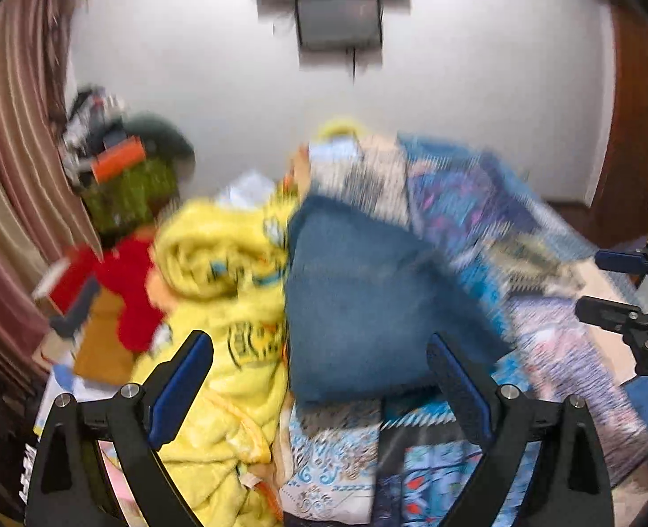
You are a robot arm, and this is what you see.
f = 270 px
(1) Has the crumpled yellow fleece garment at pixel (225, 256) got more than 20 in of space between it and the camera?
Solution: No.
(2) distance from camera to the spot at pixel (181, 444), in inches? Just the number.
Solution: 9
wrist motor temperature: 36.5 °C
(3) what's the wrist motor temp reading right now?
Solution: 36.5 °C
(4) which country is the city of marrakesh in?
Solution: Marrakesh is in Morocco.
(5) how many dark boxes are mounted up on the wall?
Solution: There is one dark box mounted on the wall.
(6) Measure the spot at pixel (258, 129) to the folded blue denim garment at pixel (363, 292), straight line. Use inches. Just the number.
Solution: 52
(7) Which has more distance from the camera: the folded blue denim garment at pixel (363, 292) or the spot at pixel (258, 129)?
Solution: spot at pixel (258, 129)
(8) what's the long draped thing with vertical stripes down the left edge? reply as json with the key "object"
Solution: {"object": "curtain"}
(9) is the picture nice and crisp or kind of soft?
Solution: It looks kind of soft, with fine details a bit smeared.
